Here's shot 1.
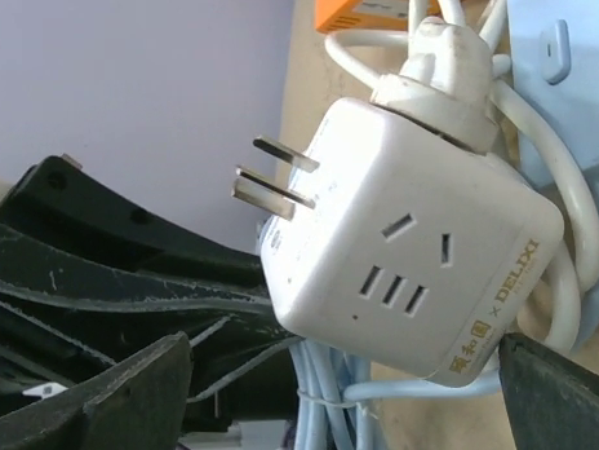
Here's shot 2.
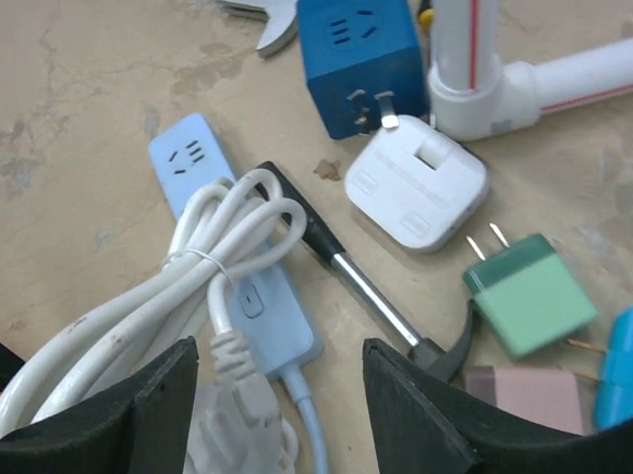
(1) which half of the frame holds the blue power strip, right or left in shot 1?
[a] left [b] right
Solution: b
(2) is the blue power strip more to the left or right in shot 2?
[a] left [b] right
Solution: a
